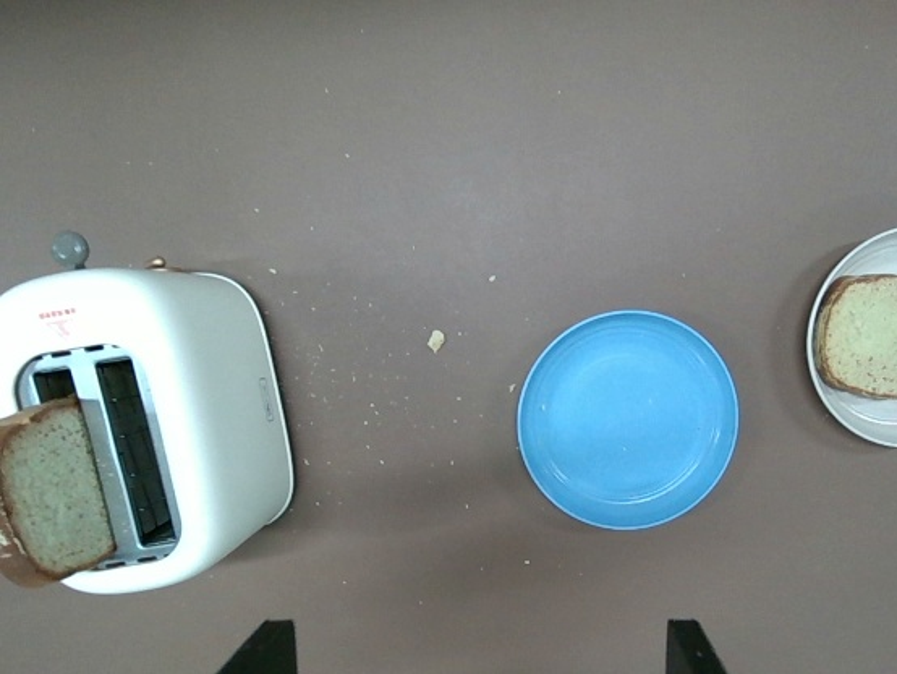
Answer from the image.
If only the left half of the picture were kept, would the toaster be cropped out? no
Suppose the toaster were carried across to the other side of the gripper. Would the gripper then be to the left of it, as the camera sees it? yes
